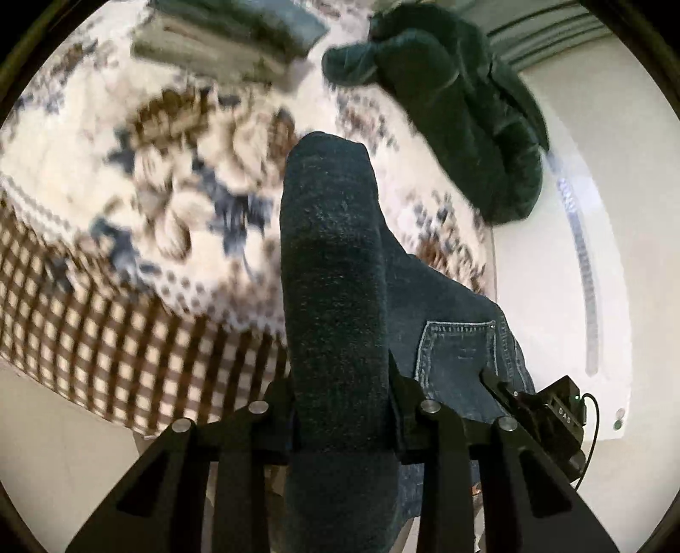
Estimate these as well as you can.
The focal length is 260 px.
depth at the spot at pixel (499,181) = 70.1cm
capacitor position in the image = not in the image
